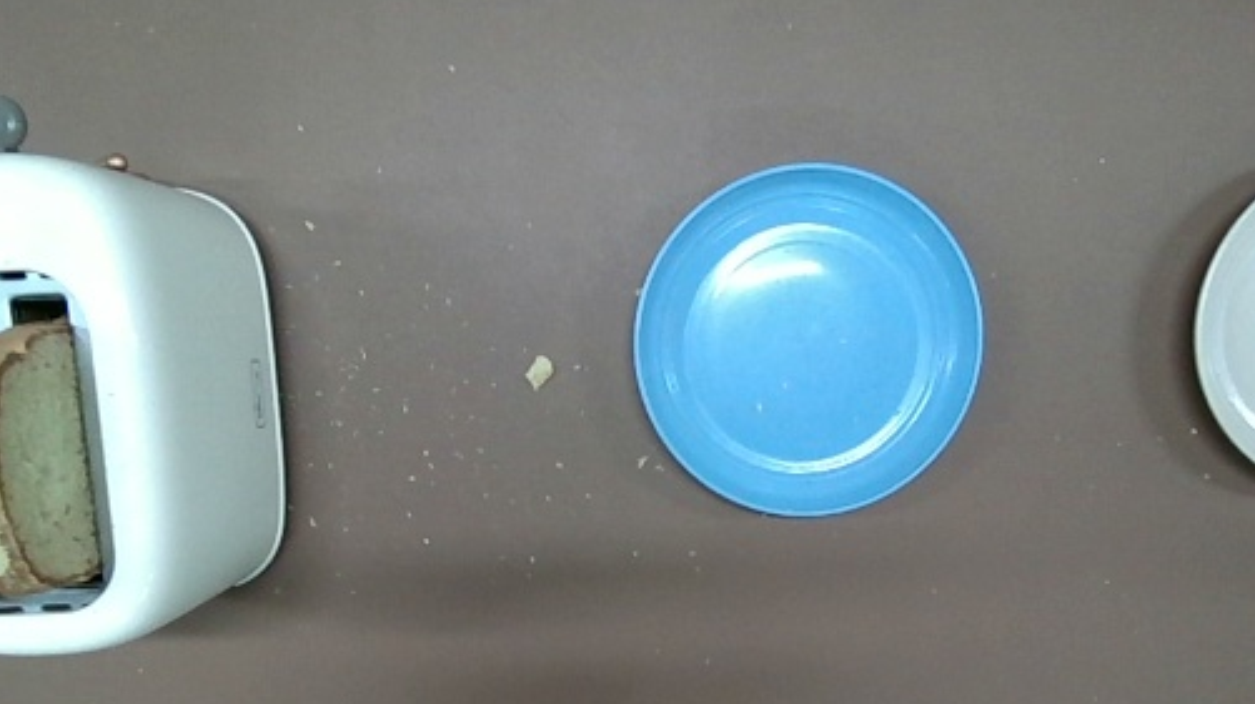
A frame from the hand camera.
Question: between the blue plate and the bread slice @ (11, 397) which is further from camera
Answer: blue plate

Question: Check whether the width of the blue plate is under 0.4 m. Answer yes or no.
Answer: Yes

